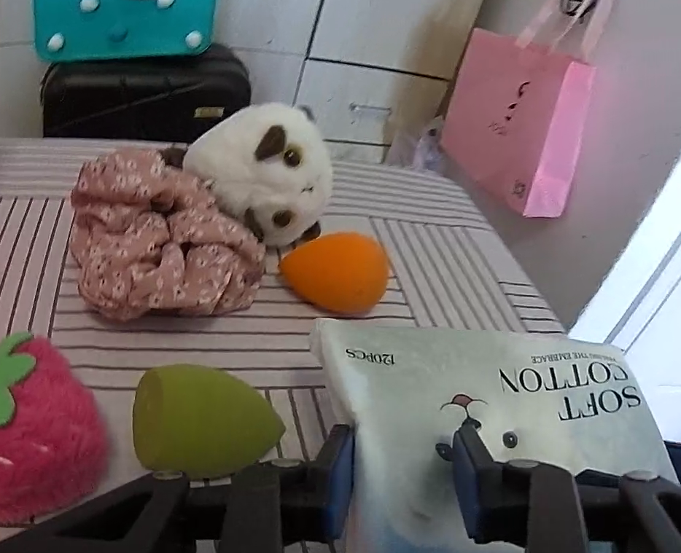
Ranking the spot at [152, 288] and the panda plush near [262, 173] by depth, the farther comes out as the panda plush near [262, 173].
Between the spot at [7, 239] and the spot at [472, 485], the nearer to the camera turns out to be the spot at [472, 485].
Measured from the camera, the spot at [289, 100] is 112.1 centimeters away.
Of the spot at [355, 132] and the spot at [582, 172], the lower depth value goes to the spot at [582, 172].
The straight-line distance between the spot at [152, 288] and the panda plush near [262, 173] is 7.9 centimeters.
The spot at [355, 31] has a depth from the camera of 105.2 centimeters.
